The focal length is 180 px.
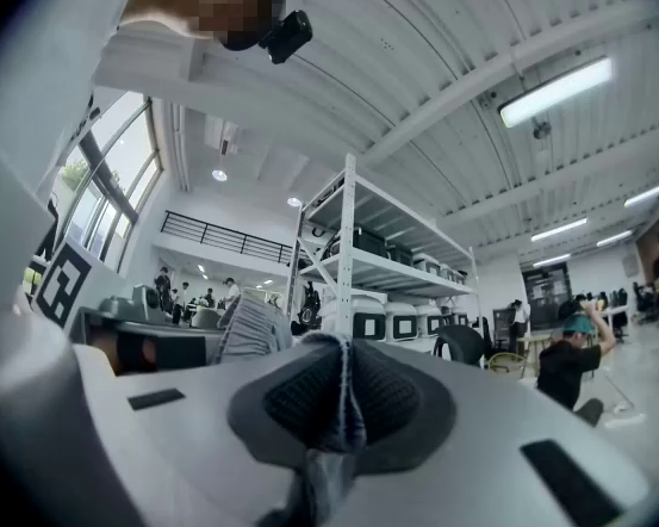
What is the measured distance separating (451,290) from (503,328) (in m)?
4.073

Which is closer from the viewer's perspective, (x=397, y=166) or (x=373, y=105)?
(x=373, y=105)

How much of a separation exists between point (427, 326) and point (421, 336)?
0.090 metres

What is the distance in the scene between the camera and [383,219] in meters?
1.237

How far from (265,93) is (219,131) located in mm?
3812

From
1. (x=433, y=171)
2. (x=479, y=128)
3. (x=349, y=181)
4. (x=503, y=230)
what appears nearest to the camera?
(x=349, y=181)

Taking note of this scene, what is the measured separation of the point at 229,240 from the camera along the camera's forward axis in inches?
225.22

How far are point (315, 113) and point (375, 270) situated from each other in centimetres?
155.7

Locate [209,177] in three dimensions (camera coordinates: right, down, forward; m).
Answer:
(-4.086, -2.772, 5.092)

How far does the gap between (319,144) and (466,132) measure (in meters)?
1.537

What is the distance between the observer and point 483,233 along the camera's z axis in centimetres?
306.7

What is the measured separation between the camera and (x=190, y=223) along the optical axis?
5107 mm

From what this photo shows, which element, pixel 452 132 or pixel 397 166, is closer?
pixel 452 132

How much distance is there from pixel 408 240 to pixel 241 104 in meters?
1.902

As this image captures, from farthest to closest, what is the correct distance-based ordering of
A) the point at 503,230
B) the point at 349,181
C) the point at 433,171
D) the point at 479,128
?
the point at 503,230 > the point at 433,171 > the point at 479,128 > the point at 349,181

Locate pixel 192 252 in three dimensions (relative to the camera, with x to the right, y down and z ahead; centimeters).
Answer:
(-445.4, -28.9, 517.7)

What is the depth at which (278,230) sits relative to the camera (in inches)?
249.44

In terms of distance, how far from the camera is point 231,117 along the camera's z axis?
1.187m

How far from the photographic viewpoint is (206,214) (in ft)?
17.531

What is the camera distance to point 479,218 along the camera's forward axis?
102.58 inches

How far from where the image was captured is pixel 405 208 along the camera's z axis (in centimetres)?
107.3

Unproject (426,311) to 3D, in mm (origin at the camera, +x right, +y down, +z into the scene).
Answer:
(708, 372, 1208)
